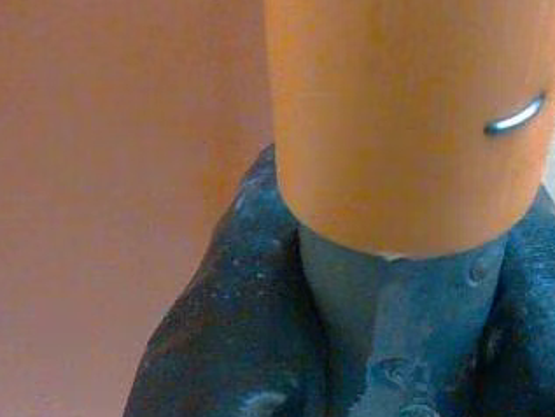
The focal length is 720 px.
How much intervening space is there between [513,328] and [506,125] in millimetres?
21

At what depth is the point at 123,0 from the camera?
18.57 inches

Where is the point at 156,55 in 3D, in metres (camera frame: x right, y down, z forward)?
(-0.084, -0.107, 0.501)

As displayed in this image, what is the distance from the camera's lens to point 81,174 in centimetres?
56.3

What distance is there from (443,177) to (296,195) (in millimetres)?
13

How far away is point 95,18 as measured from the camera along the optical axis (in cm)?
47.7

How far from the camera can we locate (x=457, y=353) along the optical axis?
0.070 metres

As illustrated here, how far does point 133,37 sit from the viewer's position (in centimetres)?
49.0

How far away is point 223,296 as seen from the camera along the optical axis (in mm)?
67

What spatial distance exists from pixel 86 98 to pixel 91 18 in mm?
64

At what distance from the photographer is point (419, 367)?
0.230ft

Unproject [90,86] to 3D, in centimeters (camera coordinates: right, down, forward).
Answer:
(-13.2, -8.7, 51.2)

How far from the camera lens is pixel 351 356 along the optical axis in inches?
2.82

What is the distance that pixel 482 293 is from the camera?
0.067 m

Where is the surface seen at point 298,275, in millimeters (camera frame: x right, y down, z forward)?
(2, 7, 71)

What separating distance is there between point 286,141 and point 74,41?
1.511 ft
